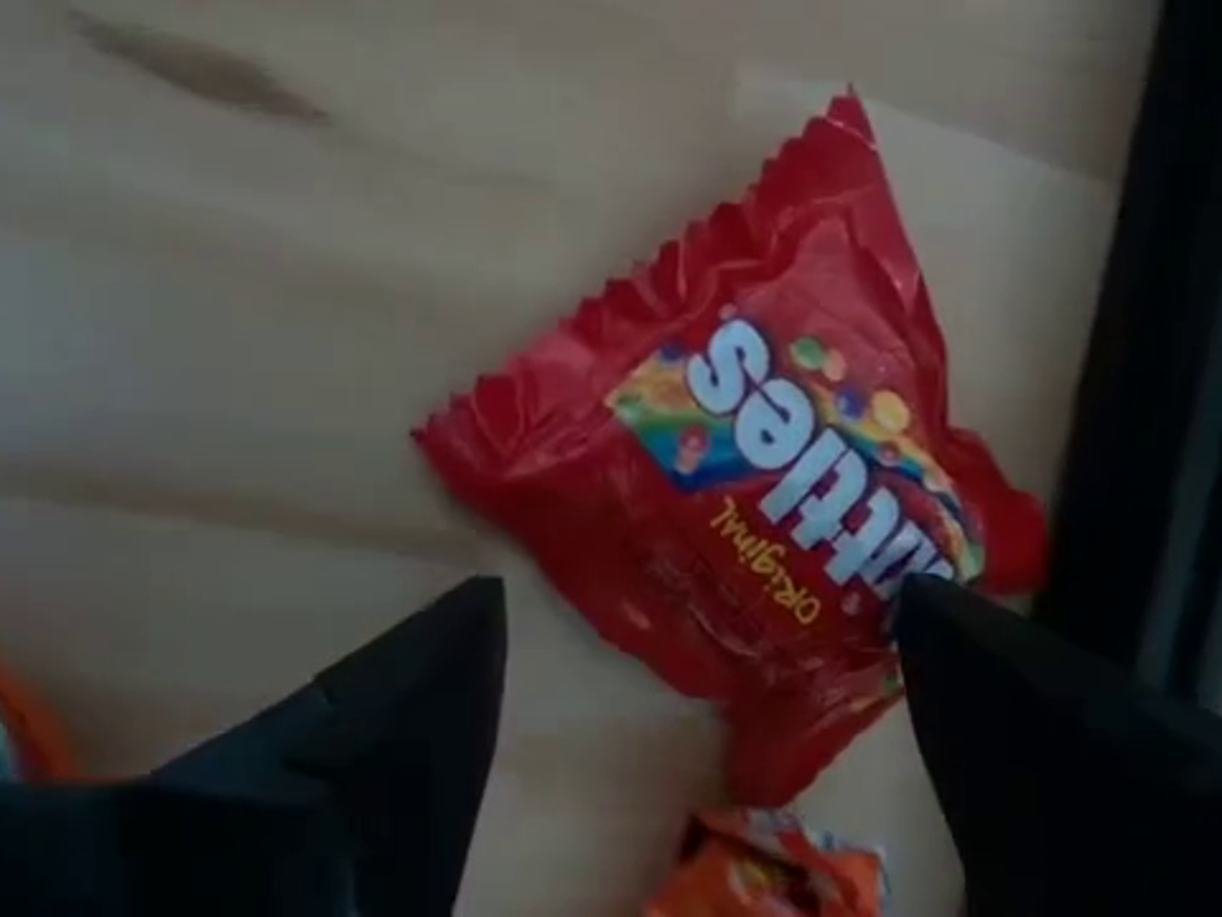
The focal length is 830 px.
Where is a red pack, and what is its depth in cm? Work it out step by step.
Pixel: (709, 447)
Edges: (591, 623), (943, 346)
Size in pixels = √((943 - 591)² + (623 - 346)²) = 448 px
True size ≈ 5.9 cm
Depth = focal length × true size / size in pixels = 830 × 5.9 / 448 = 10.9 cm
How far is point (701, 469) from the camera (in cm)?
10.0
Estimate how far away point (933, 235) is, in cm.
12.1
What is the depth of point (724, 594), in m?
0.102
